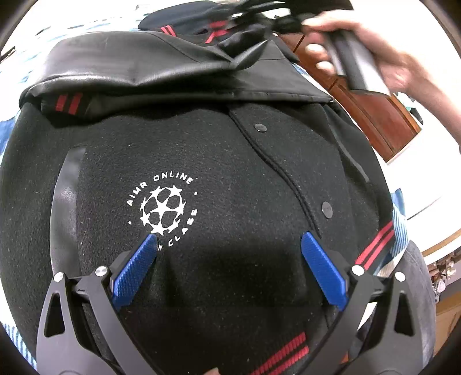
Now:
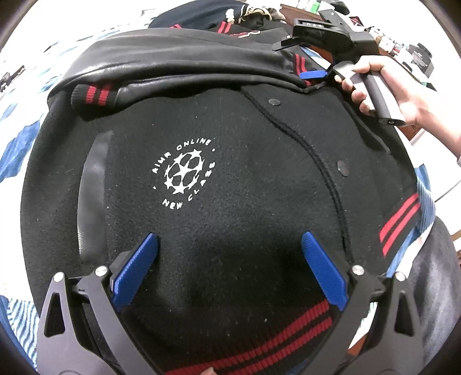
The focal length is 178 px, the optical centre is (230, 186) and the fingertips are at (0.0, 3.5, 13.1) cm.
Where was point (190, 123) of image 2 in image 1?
[170, 150]
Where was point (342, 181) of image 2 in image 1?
[325, 224]
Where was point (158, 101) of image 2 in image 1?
[136, 118]
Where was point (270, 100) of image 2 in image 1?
[256, 125]
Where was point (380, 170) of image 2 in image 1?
[359, 203]
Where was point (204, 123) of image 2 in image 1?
[185, 152]
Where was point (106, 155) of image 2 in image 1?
[77, 179]
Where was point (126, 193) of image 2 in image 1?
[99, 228]
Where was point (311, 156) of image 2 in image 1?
[297, 197]
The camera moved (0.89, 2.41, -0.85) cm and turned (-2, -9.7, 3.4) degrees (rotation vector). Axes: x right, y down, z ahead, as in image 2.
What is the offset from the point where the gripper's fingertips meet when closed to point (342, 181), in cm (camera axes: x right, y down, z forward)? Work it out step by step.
In image 1: (325, 224)
Lens distortion: too large to triangulate
Depth ≈ 11.5 cm
Right of the camera ≈ 8.4 cm
Down from the camera ≈ -0.4 cm
From the fingertips = (right, down, depth) - fingertips = (8.4, -0.4, 11.5) - (0.0, 3.5, 13.1) = (8.4, -3.9, -1.6) cm
Would the fingertips close on that exact spot? no
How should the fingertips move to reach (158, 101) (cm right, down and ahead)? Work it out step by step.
In image 1: (136, 118)
Lens distortion: too large to triangulate
Depth ≈ 16.4 cm
Right of the camera ≈ -7.7 cm
Down from the camera ≈ -9.0 cm
From the fingertips = (right, down, depth) - fingertips = (-7.7, -9.0, 16.4) - (0.0, 3.5, 13.1) = (-7.7, -12.5, 3.3) cm
Would the fingertips close on that exact spot? no
